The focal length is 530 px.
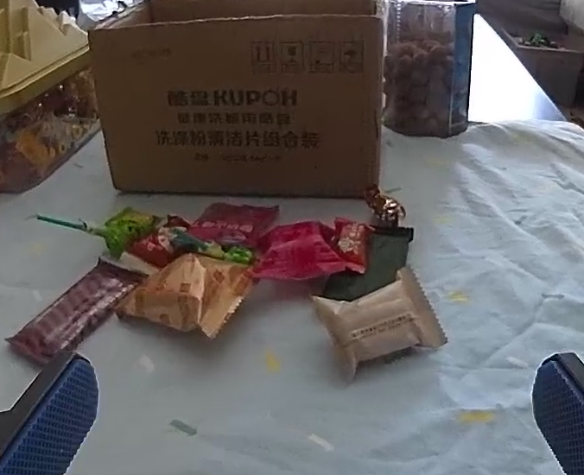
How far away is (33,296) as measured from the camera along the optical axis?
34.2 centimetres

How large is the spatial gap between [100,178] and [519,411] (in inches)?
16.19

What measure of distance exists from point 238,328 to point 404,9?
0.35 meters

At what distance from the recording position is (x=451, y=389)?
261mm

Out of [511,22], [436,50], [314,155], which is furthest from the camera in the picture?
[511,22]

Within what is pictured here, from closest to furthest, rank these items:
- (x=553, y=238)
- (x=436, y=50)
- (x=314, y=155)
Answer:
(x=553, y=238)
(x=314, y=155)
(x=436, y=50)

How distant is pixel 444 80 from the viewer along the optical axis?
496 millimetres

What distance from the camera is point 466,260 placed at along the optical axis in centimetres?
35.4

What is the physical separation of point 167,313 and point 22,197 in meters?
0.26

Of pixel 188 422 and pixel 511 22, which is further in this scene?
pixel 511 22

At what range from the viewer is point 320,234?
0.34 m

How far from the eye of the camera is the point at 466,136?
52.1 cm

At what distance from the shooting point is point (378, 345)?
0.27 m

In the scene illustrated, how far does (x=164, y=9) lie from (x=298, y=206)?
10.10 inches

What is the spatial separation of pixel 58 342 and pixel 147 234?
121 millimetres

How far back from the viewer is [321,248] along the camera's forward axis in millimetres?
330

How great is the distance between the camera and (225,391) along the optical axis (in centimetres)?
27.3

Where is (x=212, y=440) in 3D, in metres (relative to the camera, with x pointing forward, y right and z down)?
(0.245, -0.039, 0.100)

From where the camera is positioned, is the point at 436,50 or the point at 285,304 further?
the point at 436,50

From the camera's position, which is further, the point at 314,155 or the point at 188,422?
the point at 314,155

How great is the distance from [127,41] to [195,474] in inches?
12.19

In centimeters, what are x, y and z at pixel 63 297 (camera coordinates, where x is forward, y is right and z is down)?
(33.0, -15.1, 4.2)

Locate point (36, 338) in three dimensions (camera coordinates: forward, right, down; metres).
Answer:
(0.299, -0.157, 0.064)
